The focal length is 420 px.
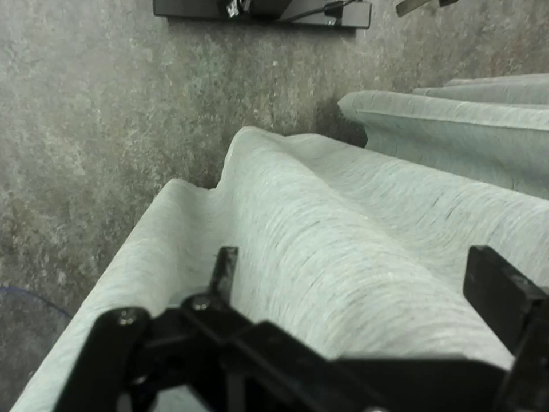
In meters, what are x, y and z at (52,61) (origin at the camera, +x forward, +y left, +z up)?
(1.134, 0.601, 0.392)

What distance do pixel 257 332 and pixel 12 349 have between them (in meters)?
1.491

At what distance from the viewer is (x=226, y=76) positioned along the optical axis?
3.947 feet

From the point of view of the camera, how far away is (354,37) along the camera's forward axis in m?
1.230

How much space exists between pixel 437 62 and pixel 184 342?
1.360m

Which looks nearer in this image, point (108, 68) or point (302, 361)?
point (302, 361)

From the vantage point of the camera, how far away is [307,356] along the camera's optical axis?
0.289 feet

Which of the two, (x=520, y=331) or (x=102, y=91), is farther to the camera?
(x=102, y=91)

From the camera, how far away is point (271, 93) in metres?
1.229

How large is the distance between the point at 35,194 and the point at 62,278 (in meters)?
0.263

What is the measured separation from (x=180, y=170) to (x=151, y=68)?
29.6cm

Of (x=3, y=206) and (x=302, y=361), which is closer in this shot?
(x=302, y=361)

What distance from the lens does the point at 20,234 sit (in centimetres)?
121.6

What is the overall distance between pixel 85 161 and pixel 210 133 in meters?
0.365

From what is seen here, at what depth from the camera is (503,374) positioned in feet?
0.298

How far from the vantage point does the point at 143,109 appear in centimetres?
119.1

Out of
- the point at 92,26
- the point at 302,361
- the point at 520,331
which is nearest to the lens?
the point at 302,361

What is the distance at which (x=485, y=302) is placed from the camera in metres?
0.145

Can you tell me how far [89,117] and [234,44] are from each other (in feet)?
1.494

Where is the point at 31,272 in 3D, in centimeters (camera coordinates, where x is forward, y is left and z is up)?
(124.3, 72.3, -19.9)

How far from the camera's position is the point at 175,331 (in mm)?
112

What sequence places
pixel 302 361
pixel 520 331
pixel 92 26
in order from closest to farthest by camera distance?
pixel 302 361 < pixel 520 331 < pixel 92 26

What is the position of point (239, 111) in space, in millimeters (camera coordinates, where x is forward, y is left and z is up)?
(1229, 103, 276)
